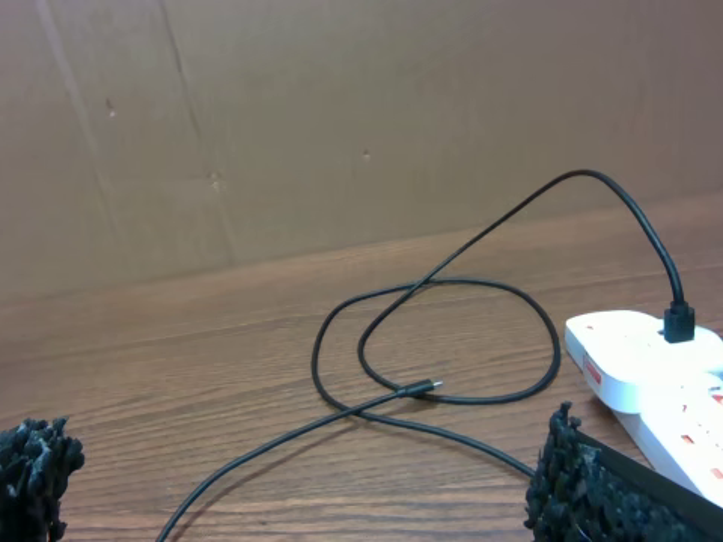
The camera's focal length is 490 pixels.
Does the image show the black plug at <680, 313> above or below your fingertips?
above
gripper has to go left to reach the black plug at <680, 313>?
no
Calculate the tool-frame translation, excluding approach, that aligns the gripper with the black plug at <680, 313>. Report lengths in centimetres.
right: 20.9 and down: 6.5
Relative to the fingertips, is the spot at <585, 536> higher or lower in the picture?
lower
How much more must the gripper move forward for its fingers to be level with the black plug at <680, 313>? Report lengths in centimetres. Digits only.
16.7
